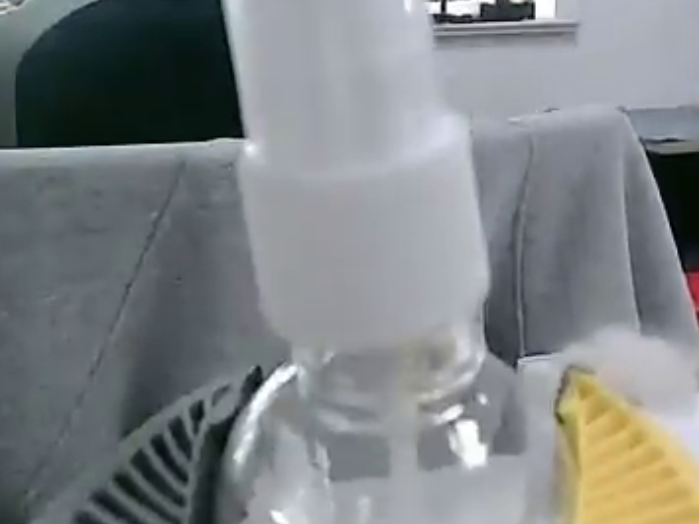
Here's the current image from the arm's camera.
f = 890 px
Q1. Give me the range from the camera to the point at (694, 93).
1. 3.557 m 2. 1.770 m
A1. 2. 1.770 m

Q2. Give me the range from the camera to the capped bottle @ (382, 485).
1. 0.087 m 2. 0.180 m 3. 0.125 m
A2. 3. 0.125 m

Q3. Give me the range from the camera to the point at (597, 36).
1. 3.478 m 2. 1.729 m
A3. 2. 1.729 m

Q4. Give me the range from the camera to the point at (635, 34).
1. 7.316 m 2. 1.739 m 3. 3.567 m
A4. 2. 1.739 m

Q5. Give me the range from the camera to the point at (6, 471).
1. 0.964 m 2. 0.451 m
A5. 2. 0.451 m

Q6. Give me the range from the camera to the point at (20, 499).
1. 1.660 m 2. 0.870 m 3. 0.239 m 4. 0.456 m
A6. 4. 0.456 m

